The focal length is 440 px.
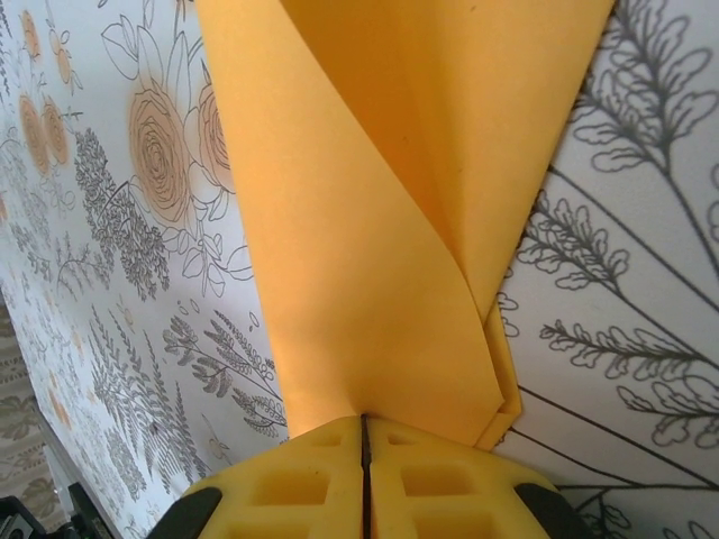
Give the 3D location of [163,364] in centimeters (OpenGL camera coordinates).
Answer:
(-8.1, -3.9, -17.7)

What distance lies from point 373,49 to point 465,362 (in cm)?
5.0

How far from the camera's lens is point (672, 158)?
46 millimetres

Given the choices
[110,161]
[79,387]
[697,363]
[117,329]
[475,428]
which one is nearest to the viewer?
[697,363]

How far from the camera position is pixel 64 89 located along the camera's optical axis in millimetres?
174

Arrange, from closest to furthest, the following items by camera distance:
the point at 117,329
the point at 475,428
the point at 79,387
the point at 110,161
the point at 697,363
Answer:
the point at 697,363 → the point at 475,428 → the point at 110,161 → the point at 117,329 → the point at 79,387

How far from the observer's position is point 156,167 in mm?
133

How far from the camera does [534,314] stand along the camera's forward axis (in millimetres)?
61

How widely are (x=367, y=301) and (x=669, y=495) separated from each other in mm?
50

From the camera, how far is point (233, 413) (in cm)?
14.1

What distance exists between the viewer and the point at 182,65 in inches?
4.25

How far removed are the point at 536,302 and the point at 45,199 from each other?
0.28m

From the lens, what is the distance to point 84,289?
0.770 ft

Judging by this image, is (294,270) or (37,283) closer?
(294,270)

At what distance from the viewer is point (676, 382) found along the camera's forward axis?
5.1 centimetres

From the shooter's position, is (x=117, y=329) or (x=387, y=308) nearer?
(x=387, y=308)

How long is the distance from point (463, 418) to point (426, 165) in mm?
42

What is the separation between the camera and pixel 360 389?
88mm

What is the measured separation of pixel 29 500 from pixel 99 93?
0.76 m

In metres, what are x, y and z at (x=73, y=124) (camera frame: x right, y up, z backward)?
(-0.118, 0.059, -0.177)

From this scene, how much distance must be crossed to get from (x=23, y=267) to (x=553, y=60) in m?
0.43

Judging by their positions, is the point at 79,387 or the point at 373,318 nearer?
the point at 373,318

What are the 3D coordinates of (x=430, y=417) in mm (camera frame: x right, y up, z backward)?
(12, -27, -78)
